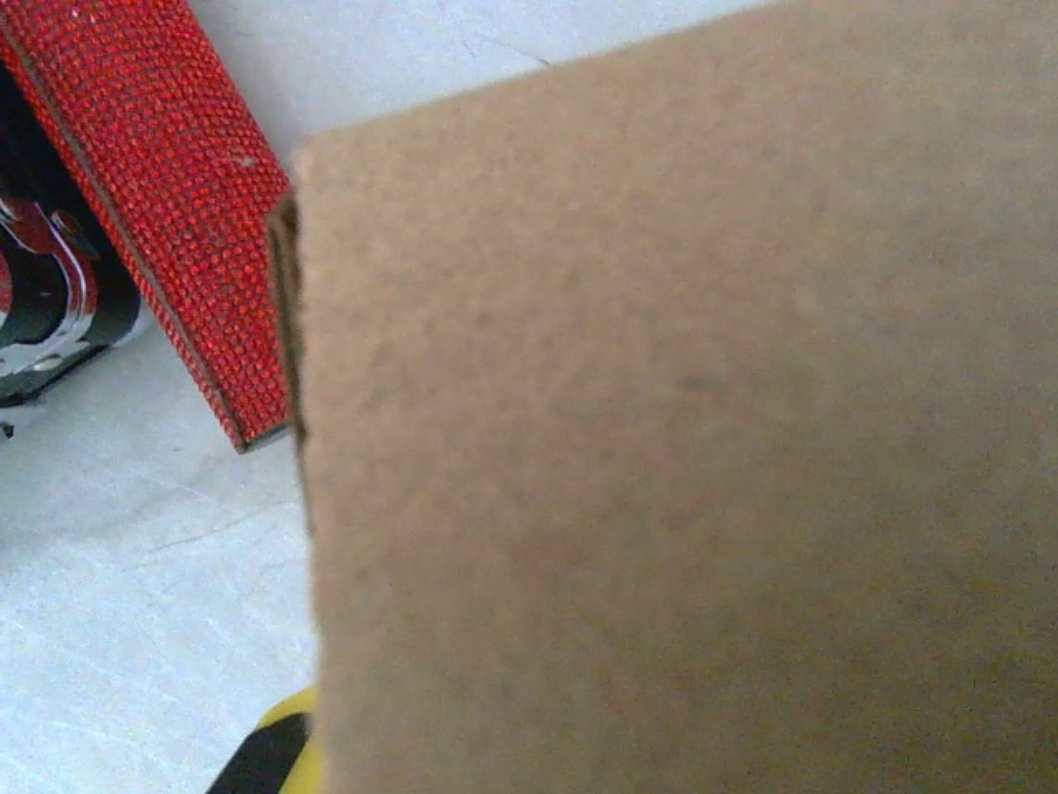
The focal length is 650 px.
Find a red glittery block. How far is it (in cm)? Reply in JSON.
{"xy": [138, 103], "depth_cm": 12.6}
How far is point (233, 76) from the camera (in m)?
0.161
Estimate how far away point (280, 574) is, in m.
0.172
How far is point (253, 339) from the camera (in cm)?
12.8
